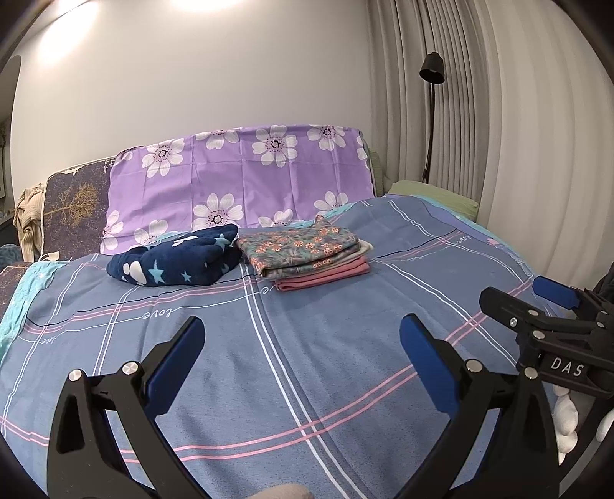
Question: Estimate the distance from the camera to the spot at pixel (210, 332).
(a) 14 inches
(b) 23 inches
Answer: (a)

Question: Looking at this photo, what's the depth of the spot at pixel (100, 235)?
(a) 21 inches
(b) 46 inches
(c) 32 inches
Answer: (c)

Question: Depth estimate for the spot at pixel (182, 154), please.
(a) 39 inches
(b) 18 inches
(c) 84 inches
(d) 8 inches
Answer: (a)

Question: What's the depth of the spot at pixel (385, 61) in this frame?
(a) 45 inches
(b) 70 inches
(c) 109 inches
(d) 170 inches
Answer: (a)

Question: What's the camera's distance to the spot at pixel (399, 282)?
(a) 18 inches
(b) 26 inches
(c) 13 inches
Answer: (a)

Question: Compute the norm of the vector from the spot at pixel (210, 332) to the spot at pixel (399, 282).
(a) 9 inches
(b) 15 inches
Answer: (b)

